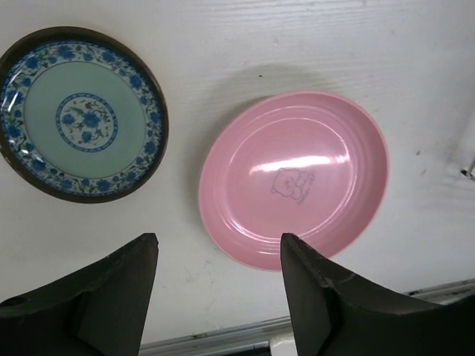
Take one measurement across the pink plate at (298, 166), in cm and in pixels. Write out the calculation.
Real size ≈ 19.4 cm
Opposite edges: (200, 203), (387, 153)
Apparent size = √((387 − 200)² + (203 − 153)²) = 194 px
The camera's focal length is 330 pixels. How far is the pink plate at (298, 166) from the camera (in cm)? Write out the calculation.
Distance = focal length × real size ÷ apparent size = 330 × 19.4 ÷ 194 = 33.0 cm
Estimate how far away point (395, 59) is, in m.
0.32
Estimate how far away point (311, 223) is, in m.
0.37
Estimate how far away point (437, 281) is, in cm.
46.0
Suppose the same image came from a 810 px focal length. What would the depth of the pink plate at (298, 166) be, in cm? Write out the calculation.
Distance = focal length × real size ÷ apparent size = 810 × 19.4 ÷ 194 = 81.0 cm
